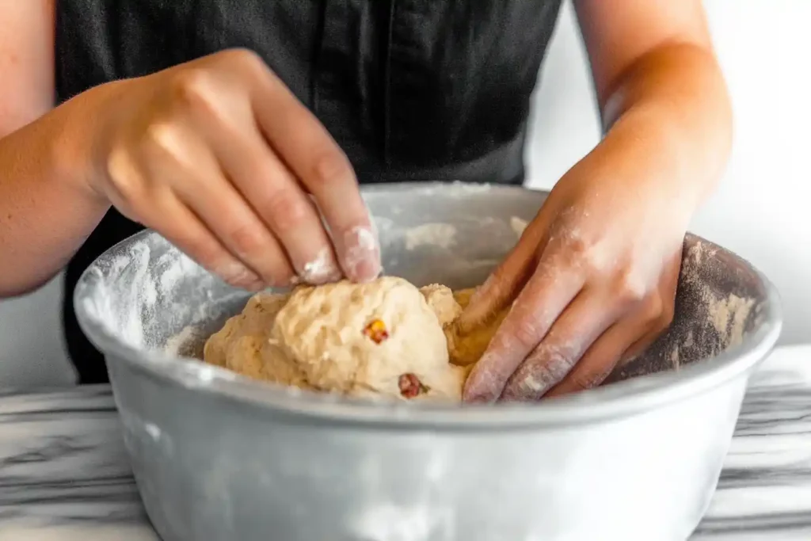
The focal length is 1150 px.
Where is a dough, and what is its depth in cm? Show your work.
Position in the image: (355, 340)
Edge pixels: (211, 337), (488, 342)
Span in pixels = sqrt((488 - 211)**2 + (342 - 337)**2) = 277 px
Actual span ~ 14.0 cm
Depth = focal length * actual span / span in pixels = 1150 * 14.0 / 277 = 58.1 cm
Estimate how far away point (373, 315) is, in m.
0.574
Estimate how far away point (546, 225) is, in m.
0.586
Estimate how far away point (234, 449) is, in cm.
45.6
